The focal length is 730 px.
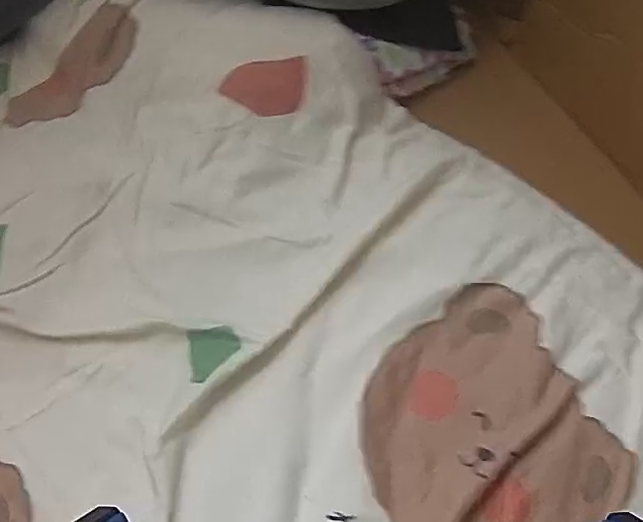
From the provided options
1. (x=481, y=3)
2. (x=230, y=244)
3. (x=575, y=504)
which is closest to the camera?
(x=575, y=504)

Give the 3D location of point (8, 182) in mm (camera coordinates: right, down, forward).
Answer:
(-274, -73, 603)

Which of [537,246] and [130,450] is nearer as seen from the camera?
[130,450]

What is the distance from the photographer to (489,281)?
58.7 cm

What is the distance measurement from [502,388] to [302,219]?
209 mm

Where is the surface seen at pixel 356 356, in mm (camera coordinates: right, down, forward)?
(26, 71, 547)

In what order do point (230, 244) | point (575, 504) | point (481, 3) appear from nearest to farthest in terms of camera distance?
1. point (575, 504)
2. point (230, 244)
3. point (481, 3)

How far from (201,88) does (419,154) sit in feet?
0.663

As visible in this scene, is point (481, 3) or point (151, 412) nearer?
point (151, 412)

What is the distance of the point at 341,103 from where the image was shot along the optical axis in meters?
0.650

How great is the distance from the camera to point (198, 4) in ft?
2.160

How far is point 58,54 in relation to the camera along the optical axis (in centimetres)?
67.0

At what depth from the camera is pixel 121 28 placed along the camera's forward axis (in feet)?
2.155

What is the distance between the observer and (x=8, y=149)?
62.6 centimetres

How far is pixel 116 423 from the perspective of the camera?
0.509m

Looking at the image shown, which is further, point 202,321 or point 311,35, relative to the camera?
point 311,35

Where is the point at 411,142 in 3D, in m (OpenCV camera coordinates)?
(0.080, -0.108, 0.661)

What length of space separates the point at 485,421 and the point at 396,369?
0.252ft

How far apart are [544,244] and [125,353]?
0.356m

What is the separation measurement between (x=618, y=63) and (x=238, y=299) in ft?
1.378

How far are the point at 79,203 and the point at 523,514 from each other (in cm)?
43.0

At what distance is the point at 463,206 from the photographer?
0.627 metres

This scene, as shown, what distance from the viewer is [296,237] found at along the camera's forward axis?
59.4 centimetres
